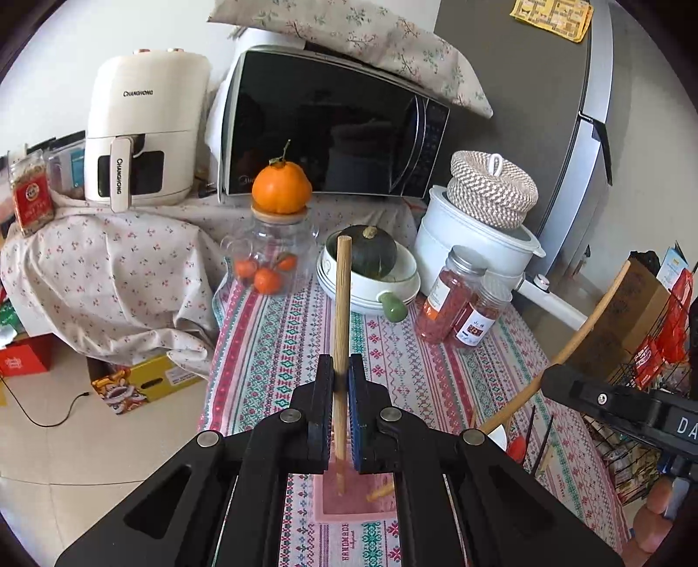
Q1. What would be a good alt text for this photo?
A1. A black gripper holds a wooden stick upright over a kitchen table with jars, bowls and a microwave behind it.

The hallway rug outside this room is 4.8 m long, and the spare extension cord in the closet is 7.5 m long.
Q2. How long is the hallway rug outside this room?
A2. The hallway rug is 4.8 m long.

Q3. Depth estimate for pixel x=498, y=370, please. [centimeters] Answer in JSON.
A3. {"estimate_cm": 37.8}

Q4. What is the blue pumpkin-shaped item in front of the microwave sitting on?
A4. It is orange rather than blue, and it sits on top of a clear jar.

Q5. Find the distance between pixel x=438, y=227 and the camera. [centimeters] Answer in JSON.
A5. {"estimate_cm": 41.6}

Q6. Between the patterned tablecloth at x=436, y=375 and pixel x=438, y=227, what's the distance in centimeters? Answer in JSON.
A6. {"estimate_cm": 23.7}

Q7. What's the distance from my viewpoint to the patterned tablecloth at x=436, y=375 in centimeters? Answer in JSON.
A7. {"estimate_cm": 34.9}

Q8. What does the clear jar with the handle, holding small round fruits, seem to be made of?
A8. Clear glass or plastic

